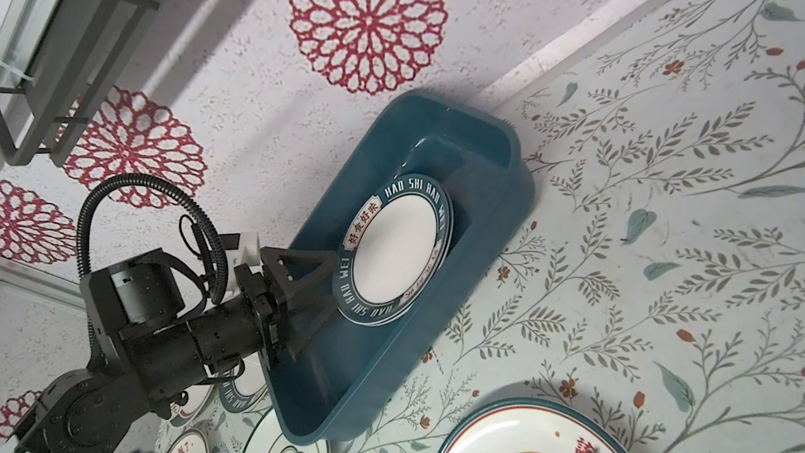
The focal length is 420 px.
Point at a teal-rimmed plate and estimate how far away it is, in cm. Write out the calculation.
Pixel: (399, 234)
Edge pixels: (344, 316), (437, 183)
Apparent size = √((437 − 344)² + (316 − 183)²) = 162 px
Actual size ≈ 18.1 cm
Depth = focal length × actual size / apparent size = 420 × 18.1 / 162 = 46.9 cm
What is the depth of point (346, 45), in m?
0.485
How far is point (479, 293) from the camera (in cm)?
41.3
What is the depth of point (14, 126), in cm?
47.2
